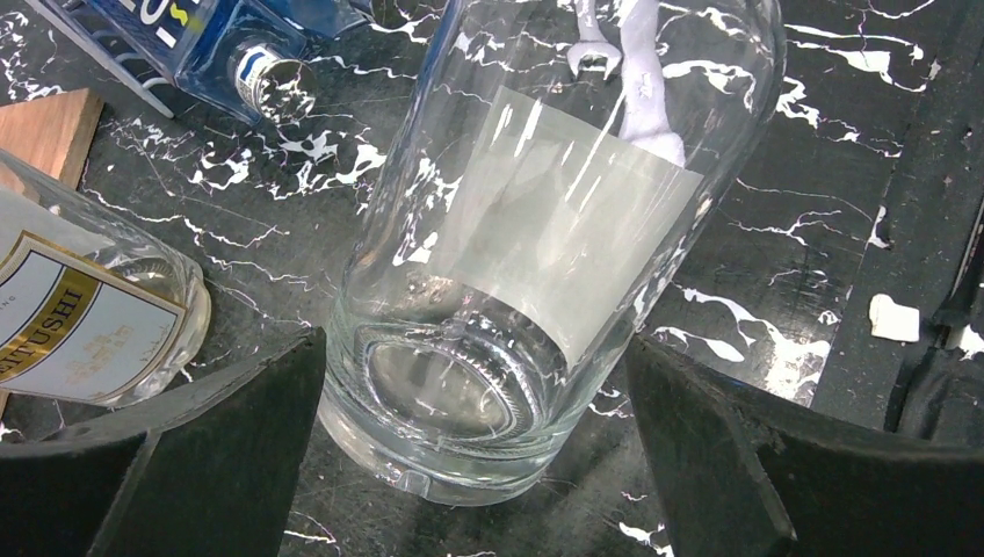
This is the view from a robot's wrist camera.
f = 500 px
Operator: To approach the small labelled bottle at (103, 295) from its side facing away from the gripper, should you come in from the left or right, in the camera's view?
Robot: left
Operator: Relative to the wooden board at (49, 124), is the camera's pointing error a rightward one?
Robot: yes
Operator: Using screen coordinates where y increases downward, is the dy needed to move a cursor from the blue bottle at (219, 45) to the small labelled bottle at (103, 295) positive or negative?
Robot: positive
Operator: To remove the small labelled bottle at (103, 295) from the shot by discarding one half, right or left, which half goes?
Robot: left
